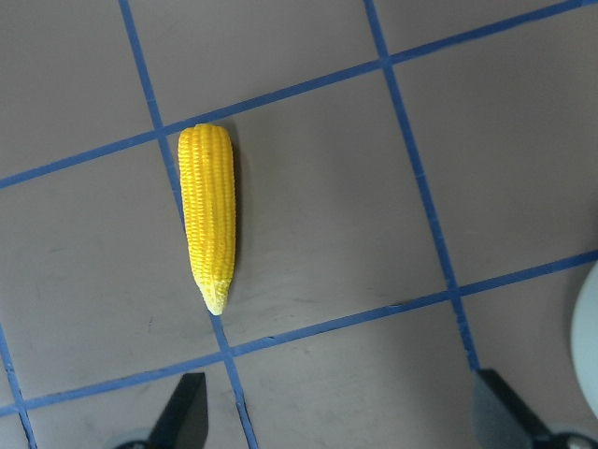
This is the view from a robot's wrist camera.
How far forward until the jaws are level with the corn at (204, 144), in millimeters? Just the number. 248
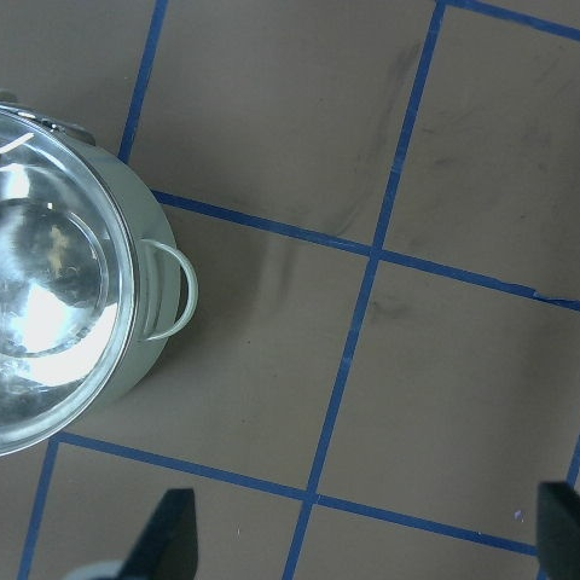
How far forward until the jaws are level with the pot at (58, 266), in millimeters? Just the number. 262
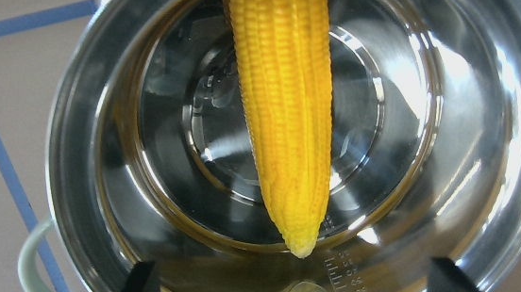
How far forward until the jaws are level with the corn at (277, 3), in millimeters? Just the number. 63
